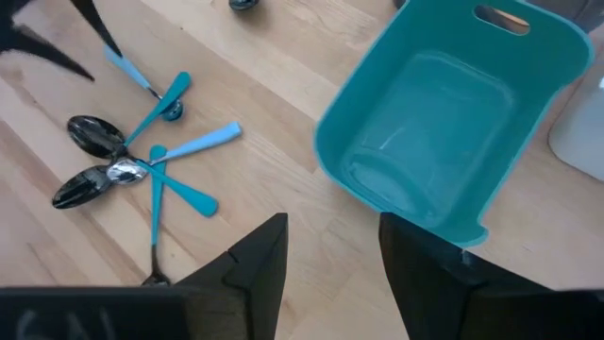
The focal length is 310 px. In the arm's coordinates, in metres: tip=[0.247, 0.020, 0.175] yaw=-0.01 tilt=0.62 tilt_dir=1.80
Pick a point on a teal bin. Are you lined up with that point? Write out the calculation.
Teal bin: pixel (359, 123)
Where the gripper would land if lowered straight down: (348, 238)
Gap right in the image ≈ 0.015 m
Gap up in the image ≈ 0.113 m
Image right, in the arm's axes = (cos(yaw), sin(yaw)) = (cos(-0.01), sin(-0.01)) = (1.000, -0.010)
Image up, in the arm's axes = (-sin(yaw), cos(yaw)) = (0.010, 1.000)
Move = gap right * image right + gap up * image up = 0.015 * (1.000, -0.010) + 0.113 * (0.010, 1.000) = (0.016, 0.113) m
New position = tip + move = (0.247, 0.020) + (0.016, 0.113) = (0.263, 0.133) m
Length of the move = sqrt(0.016^2 + 0.113^2) = 0.114 m
Lined up (within 0.02 m)? 0.114 >= 0.02, so no
